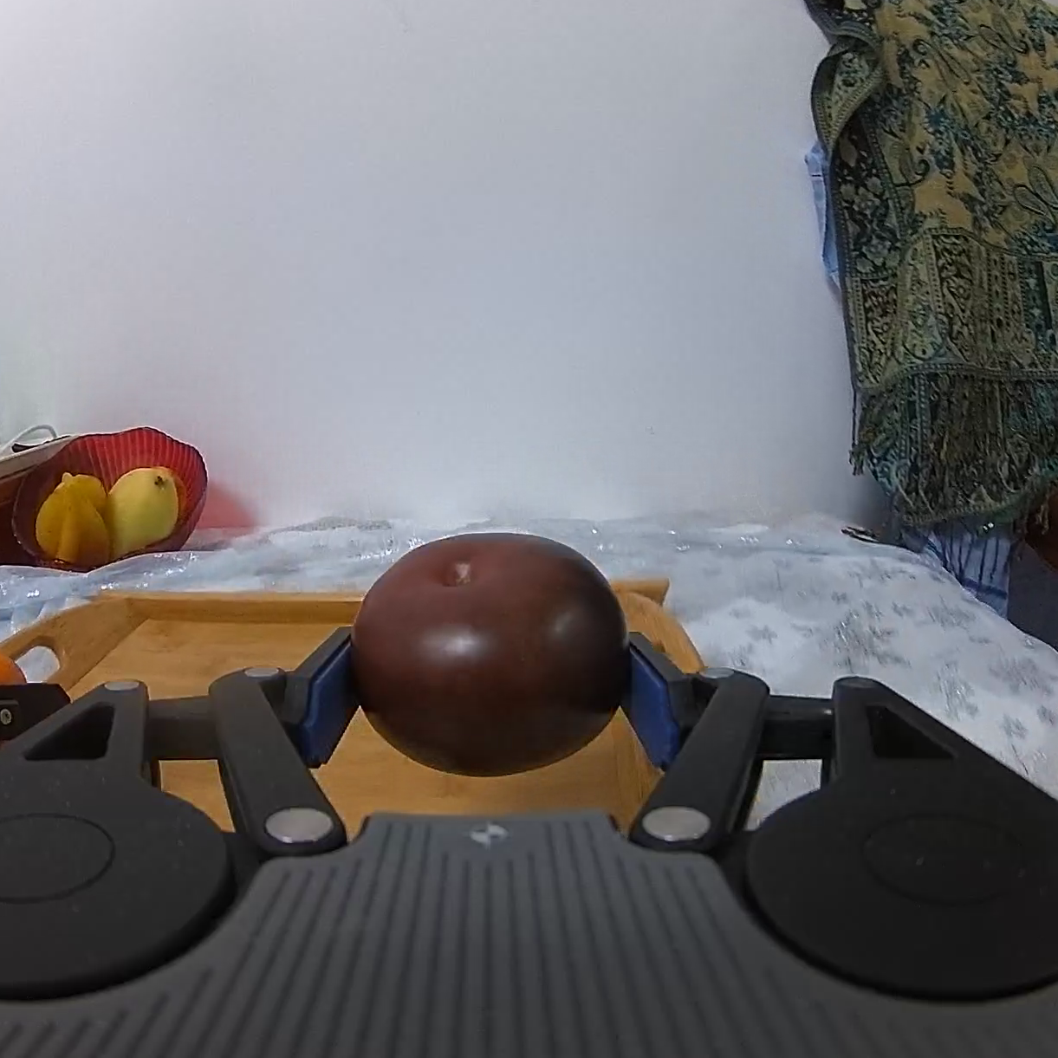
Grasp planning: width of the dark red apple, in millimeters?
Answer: About 55 mm
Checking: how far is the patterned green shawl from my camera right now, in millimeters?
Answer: About 481 mm
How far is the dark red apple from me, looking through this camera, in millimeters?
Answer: About 114 mm
